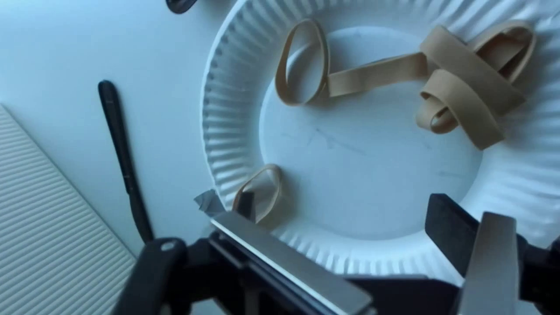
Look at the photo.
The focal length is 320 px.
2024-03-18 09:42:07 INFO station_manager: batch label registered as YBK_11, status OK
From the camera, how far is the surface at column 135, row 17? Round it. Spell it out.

twenty-five centimetres

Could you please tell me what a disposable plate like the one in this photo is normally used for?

It is normally used for serving food and then thrown away.

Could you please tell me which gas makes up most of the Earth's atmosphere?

Nitrogen makes up most of the Earth's atmosphere.

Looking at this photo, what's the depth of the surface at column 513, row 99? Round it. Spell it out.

fifteen centimetres

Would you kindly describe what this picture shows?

A gripper is positioned over a white paper plate with tan rubber bands on it, and a thin black tool lies on the pale surface to the left.

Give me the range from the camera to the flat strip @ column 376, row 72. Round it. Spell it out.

eighteen centimetres

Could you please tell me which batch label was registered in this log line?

The registered batch label is YBK_11.

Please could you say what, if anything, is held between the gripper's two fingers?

Nothing appears to be held between them.

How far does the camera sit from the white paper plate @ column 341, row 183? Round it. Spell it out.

twenty-two centimetres

